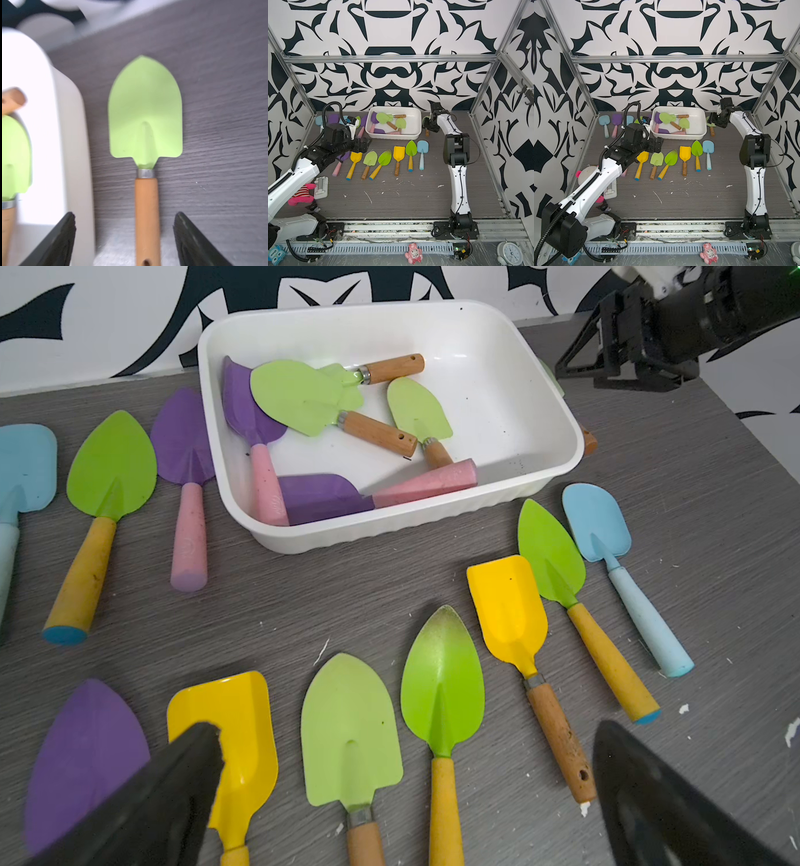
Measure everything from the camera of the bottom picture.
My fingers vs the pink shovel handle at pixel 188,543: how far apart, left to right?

left: 17.4 centimetres

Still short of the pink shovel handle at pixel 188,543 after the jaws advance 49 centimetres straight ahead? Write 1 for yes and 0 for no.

0

